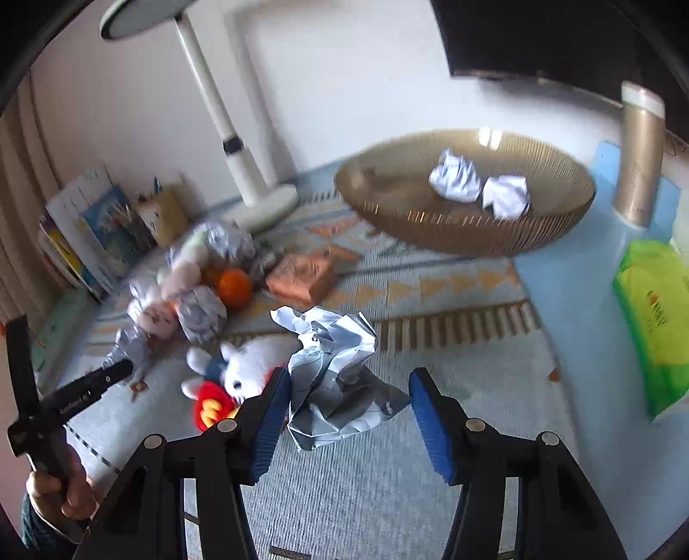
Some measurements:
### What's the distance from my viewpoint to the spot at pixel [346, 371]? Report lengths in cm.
It's 10.8 centimetres away.

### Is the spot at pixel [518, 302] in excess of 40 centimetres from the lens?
No

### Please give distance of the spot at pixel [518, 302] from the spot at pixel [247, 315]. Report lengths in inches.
approx 9.8 inches

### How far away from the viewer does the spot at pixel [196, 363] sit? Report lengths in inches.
Looks like 6.8 inches.

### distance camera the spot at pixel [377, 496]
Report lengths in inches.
Close to 4.5 inches.

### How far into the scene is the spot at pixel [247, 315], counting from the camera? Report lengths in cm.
Maybe 25.6 centimetres.

